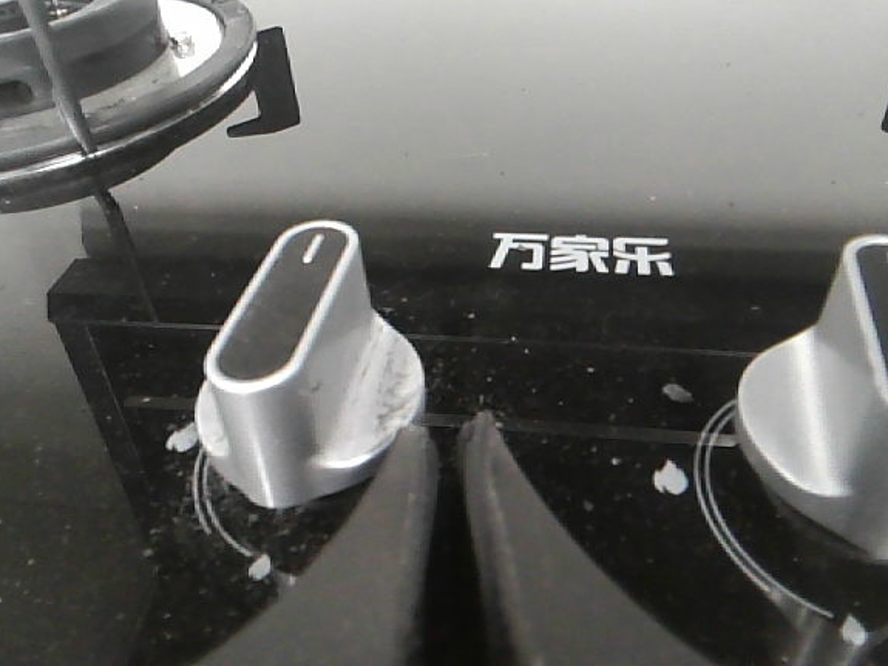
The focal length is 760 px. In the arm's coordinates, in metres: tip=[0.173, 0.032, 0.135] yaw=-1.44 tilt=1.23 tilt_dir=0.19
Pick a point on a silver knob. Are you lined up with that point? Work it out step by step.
Silver knob: pixel (300, 365)
Spot straight below the gripper: (461, 581)
Gap right in the image ~ -0.021 m
Gap up in the image ~ 0.015 m
Image right, in the arm's axes = (cos(yaw), sin(yaw)) = (cos(-1.44), sin(-1.44)) = (0.130, -0.991)
Image up, in the arm's axes = (-sin(yaw), cos(yaw)) = (0.991, 0.130)
Move = gap right * image right + gap up * image up = -0.021 * (0.130, -0.991) + 0.015 * (0.991, 0.130) = (0.012, 0.023) m
Target = tip + move = (0.173, 0.032) + (0.012, 0.023) = (0.185, 0.055) m
Distance to move = sqrt(0.012**2 + 0.023**2) = 0.026 m
Lined up (within 0.02 m)? 0.026 >= 0.02, so no
